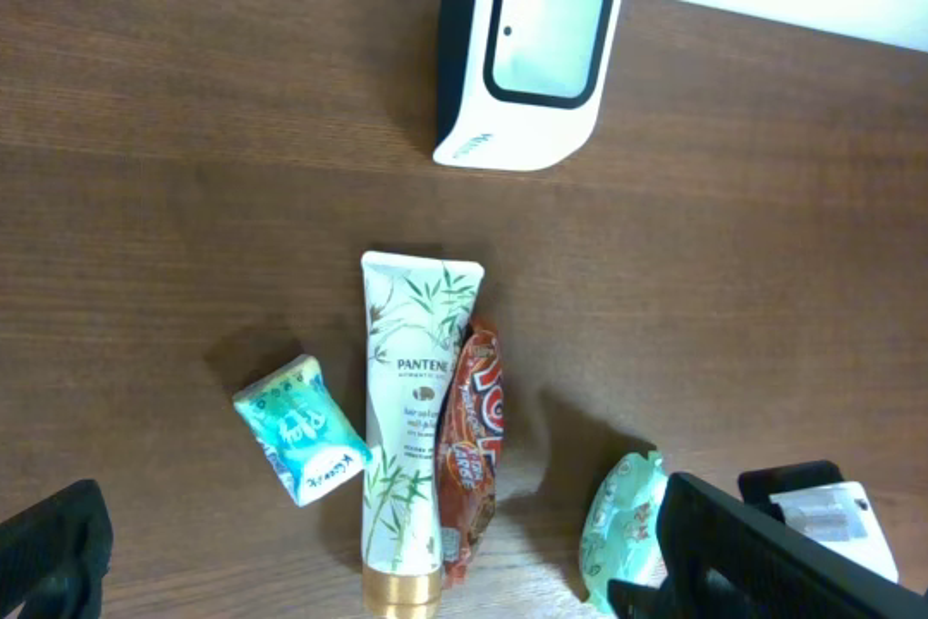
<question>Is the green packet located at (311, 444) too wide to go between the gripper's fingers at their full opening of 0.77 in? Return JSON.</question>
<answer>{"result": true}</answer>
<question>To bring the green packet located at (311, 444) over to the tube located at (418, 289), does the robot need to move it down or up in the image? Return JSON.</question>
<answer>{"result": "up"}</answer>
<question>Keeping the camera still, which direction would the green packet located at (311, 444) have to move to be centred left-to-right in the image? Answer left or right. Return JSON.</question>
<answer>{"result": "right"}</answer>
